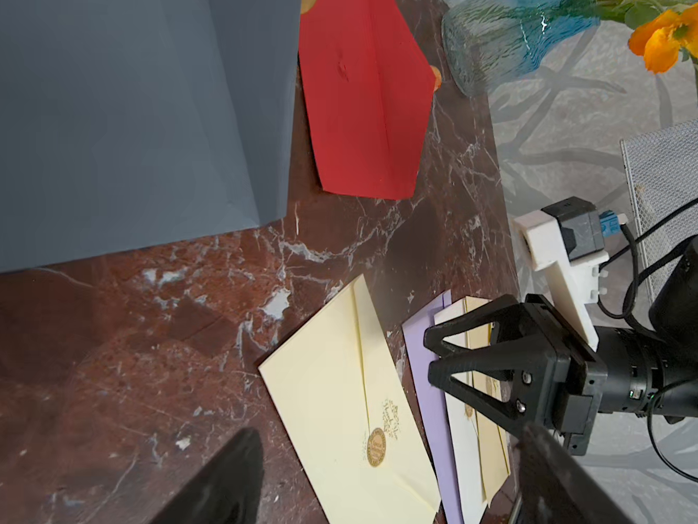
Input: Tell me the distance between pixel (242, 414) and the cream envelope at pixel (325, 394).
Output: 5.9 cm
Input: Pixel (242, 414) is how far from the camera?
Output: 19.9 cm
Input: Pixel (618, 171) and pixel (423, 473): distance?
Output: 61.7 cm
